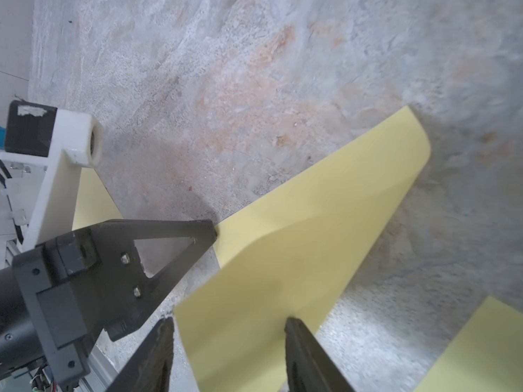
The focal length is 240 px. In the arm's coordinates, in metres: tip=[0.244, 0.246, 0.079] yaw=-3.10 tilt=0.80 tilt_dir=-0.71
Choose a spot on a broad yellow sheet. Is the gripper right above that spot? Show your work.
Broad yellow sheet: at (507, 354)
Spot straight below the gripper: (295, 284)
Error right in the picture ≈ 0.090 m
Error up in the picture ≈ -0.010 m
Picture right, in the arm's axes = (cos(yaw), sin(yaw)) = (cos(-3.10), sin(-3.10)) = (-0.999, -0.042)
Picture up, in the arm's axes = (-sin(yaw), cos(yaw)) = (0.042, -0.999)
Move = error right × picture right + error up × picture up = 0.090 × (-0.999, -0.042) + (-0.010) × (0.042, -0.999) = (-0.090, 0.006) m
Target = tip + move = (0.244, 0.246) + (-0.090, 0.006) = (0.154, 0.252) m
Length of the move = √((-0.090)² + 0.006²) = 0.090 m
Lined up (within 0.02 m)? 0.090 ≥ 0.02, so no
